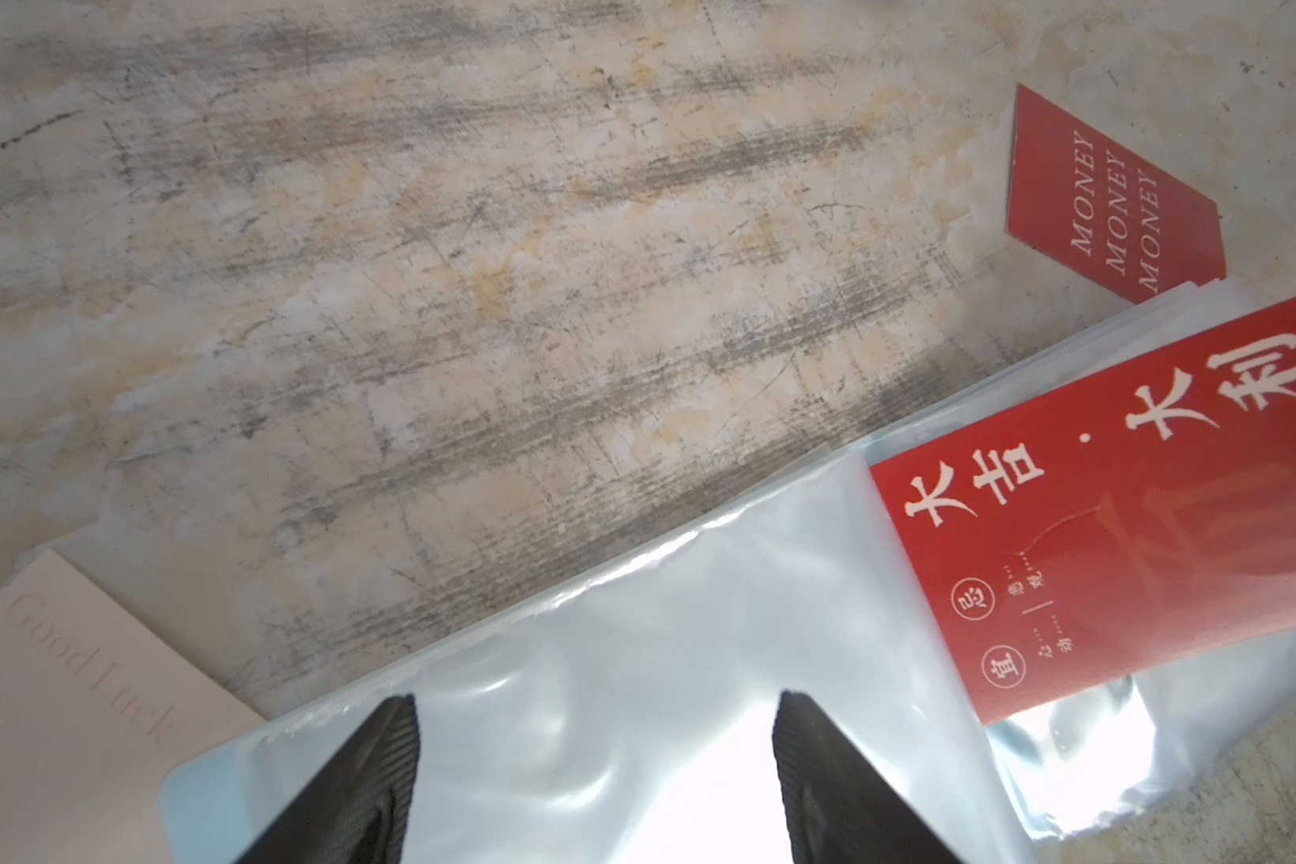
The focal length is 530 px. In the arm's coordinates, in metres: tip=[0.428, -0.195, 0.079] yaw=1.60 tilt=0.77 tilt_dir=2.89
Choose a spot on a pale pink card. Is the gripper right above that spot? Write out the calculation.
Pale pink card: at (13, 760)
Going straight down, the gripper lands at: (544, 671)
Error right in the image ≈ -0.124 m
Error up in the image ≈ -0.013 m
Image right, in the arm's axes = (cos(yaw), sin(yaw)) = (cos(1.60), sin(1.60)) = (-0.029, 1.000)
Image up, in the arm's axes = (-sin(yaw), cos(yaw)) = (-1.000, -0.029)
Move = error right × image right + error up × image up = -0.124 × (-0.029, 1.000) + (-0.013) × (-1.000, -0.029) = (0.017, -0.124) m
Goal = tip + move = (0.428, -0.195) + (0.017, -0.124) = (0.445, -0.319) m
Length of the move = √(0.017² + (-0.124)²) = 0.125 m
Lined up (within 0.02 m)? 0.125 ≥ 0.02, so no
